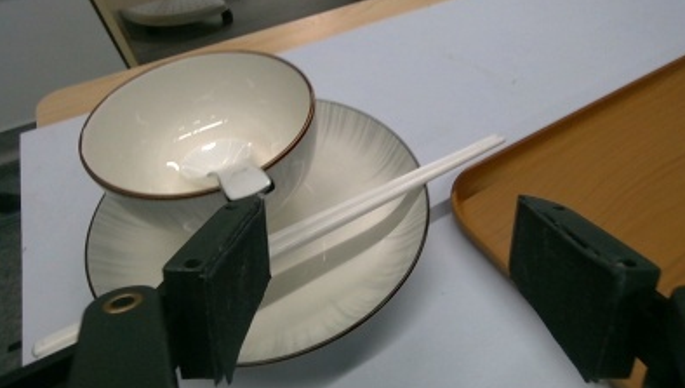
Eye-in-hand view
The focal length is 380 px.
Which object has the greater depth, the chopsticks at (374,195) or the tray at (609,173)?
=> The tray.
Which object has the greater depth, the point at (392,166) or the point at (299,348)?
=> The point at (392,166).
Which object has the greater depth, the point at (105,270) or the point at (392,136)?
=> The point at (392,136).
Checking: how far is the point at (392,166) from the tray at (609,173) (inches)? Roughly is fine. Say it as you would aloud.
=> Six inches.
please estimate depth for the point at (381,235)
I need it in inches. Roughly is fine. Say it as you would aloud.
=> Eight inches.
